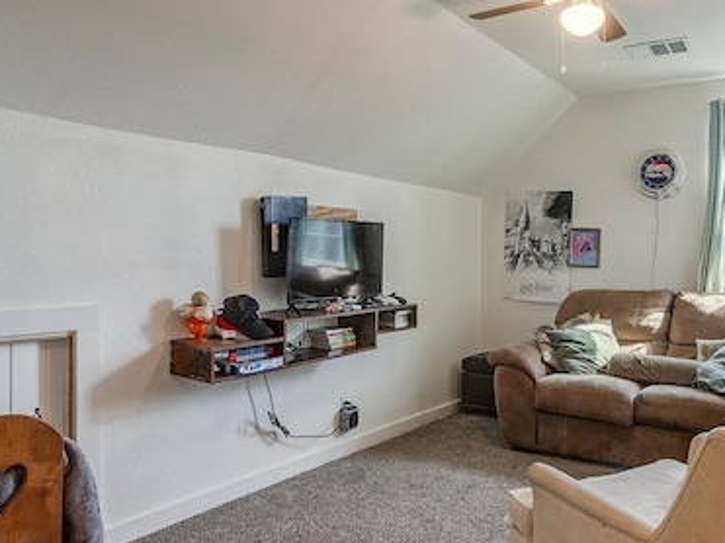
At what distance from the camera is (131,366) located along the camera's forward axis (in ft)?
10.2

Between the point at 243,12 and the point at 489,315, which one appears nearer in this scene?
the point at 243,12

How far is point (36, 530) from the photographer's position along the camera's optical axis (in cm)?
202

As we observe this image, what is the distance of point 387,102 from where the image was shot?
3.76 metres

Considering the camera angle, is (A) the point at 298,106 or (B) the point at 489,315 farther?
(B) the point at 489,315

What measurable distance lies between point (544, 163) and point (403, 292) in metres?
1.69

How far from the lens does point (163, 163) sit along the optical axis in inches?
126

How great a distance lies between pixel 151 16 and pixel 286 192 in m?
1.35

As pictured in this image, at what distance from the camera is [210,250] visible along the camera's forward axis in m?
3.40

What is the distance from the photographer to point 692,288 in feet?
14.6

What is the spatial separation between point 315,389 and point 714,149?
3254 millimetres

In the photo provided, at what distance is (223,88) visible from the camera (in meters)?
3.09

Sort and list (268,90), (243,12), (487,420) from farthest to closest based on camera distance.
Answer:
(487,420) > (268,90) > (243,12)

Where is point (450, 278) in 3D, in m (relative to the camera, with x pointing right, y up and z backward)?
(0.73, -0.05, -5.18)

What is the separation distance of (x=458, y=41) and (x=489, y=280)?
2.44 meters

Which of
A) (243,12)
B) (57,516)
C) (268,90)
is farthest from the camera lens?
(268,90)

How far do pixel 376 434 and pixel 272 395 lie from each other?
0.99m

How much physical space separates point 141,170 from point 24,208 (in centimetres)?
53

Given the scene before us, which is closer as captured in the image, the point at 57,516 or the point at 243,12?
the point at 57,516

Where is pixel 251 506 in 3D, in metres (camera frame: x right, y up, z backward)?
(-0.54, -1.18, -3.39)

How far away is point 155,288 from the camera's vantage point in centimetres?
319

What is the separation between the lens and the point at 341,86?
3448mm

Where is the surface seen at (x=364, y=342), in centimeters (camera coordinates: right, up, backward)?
(3, -44, -405)
